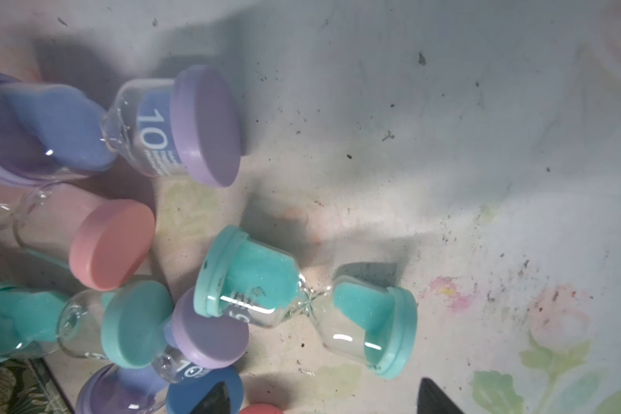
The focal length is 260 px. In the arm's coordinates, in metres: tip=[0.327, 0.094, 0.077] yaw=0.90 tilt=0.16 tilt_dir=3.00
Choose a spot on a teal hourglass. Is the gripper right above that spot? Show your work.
Teal hourglass: pixel (304, 303)
Spot straight below the gripper: (325, 289)
Error right in the picture ≈ -0.013 m
Error up in the picture ≈ -0.009 m
Picture right, in the arm's axes = (cos(yaw), sin(yaw)) = (cos(0.90), sin(0.90)) = (0.622, 0.783)
Picture up, in the arm's axes = (-sin(yaw), cos(yaw)) = (-0.783, 0.622)
Move = error right × picture right + error up × picture up = -0.013 × (0.622, 0.783) + (-0.009) × (-0.783, 0.622) = (-0.001, -0.016) m
Goal = tip + move = (0.327, 0.094) + (-0.001, -0.016) = (0.326, 0.078) m
Distance to move = √((-0.001)² + (-0.016)²) = 0.016 m
Lined up (within 0.02 m)? 0.016 < 0.02, so yes
